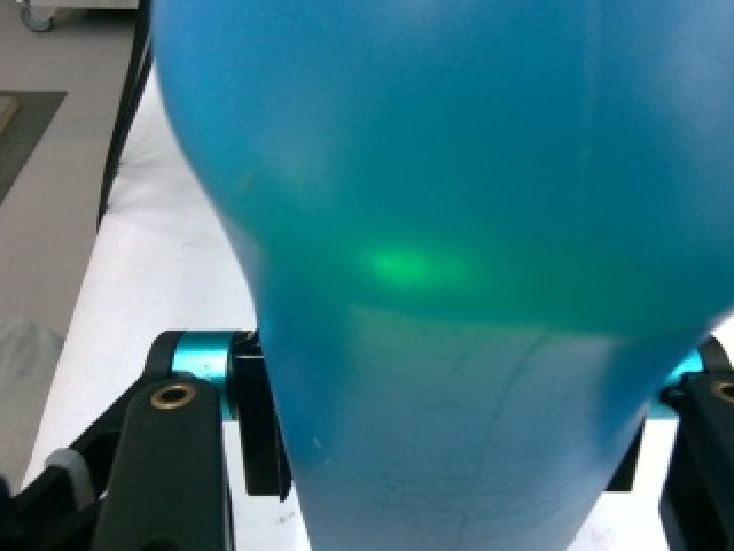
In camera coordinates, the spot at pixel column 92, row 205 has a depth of 1257 millimeters.
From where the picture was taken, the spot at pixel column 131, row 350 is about 279 millimeters away.
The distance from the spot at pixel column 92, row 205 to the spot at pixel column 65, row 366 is 1141 millimeters.
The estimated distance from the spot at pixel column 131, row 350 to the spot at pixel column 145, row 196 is 131 millimeters.
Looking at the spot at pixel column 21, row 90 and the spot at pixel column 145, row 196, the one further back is the spot at pixel column 21, row 90.
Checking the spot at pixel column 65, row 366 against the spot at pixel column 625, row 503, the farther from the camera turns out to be the spot at pixel column 65, row 366.
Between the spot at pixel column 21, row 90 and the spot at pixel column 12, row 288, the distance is 863 millimeters.
